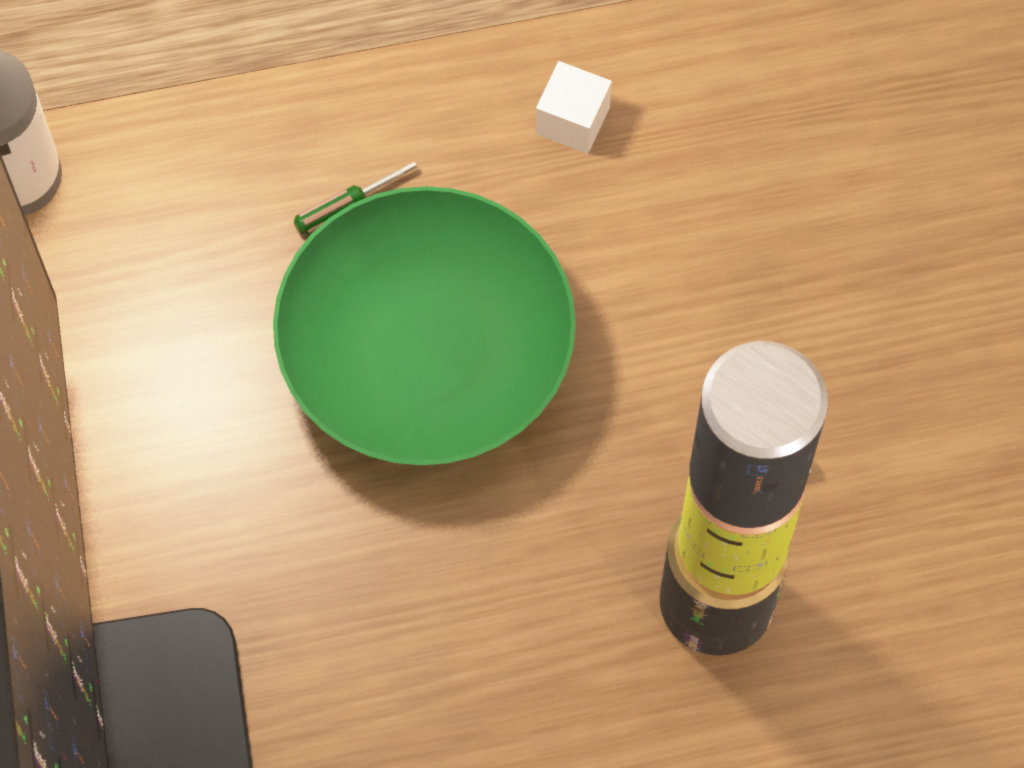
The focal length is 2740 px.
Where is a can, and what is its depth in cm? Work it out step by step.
Pixel: (756, 433)
Opposite edges: (697, 424), (816, 445)
Span in the image = √((816 - 697)² + (445 - 424)²) = 121 px
Real span ≈ 6.4 cm
Depth = focal length × real span / span in the image = 2740 × 6.4 / 121 = 144.9 cm
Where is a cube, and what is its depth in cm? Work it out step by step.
Pixel: (573, 107)
Opposite edges: (559, 142), (586, 72)
Span in the image = √((586 - 559)² + (142 - 72)²) = 75 px
Real span ≈ 5.2 cm
Depth = focal length × real span / span in the image = 2740 × 5.2 / 75 = 190.0 cm
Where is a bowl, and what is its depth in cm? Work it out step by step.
Pixel: (424, 325)
Opposite edges: (278, 362), (569, 289)
Span in the image = √((569 - 278)² + (362 - 289)²) = 300 px
Real span ≈ 19.6 cm
Depth = focal length × real span / span in the image = 2740 × 19.6 / 300 = 179.0 cm
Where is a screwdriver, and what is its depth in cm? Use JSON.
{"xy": [340, 202], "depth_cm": 185.1}
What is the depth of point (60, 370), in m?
1.710
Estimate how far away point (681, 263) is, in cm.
185.2
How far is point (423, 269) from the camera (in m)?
1.843
